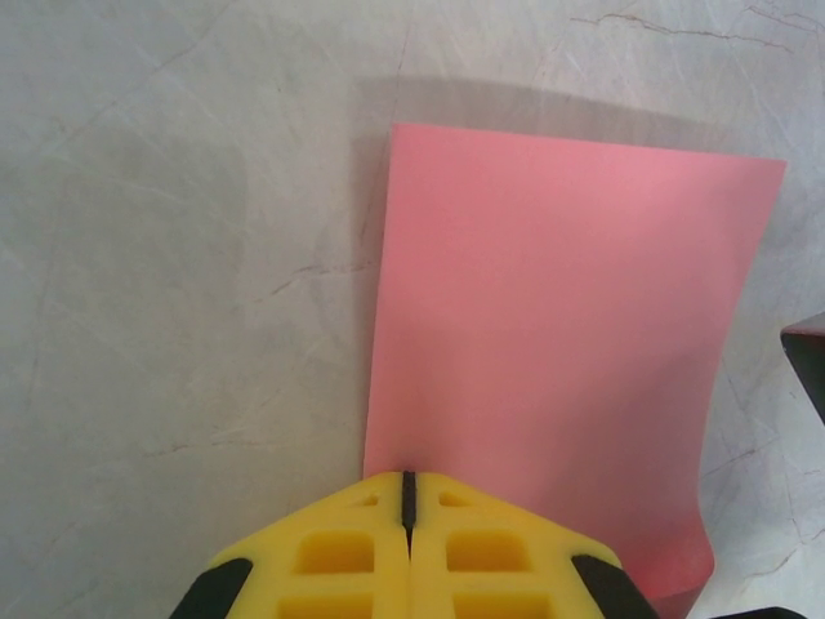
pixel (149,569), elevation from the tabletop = 0.0 in
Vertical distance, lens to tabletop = 3.1 in
